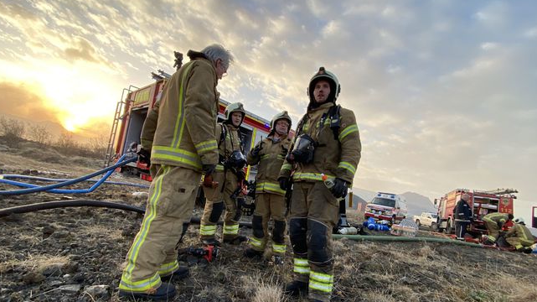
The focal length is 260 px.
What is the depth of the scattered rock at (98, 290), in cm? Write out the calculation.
Edges: (84, 291), (108, 291)
Real span ≈ 19.1 cm
Span in the image = 108 − 84 = 24 px
Distance from the camera = focal length × real span / span in the image = 260 × 19.1 / 24 = 206.9 cm
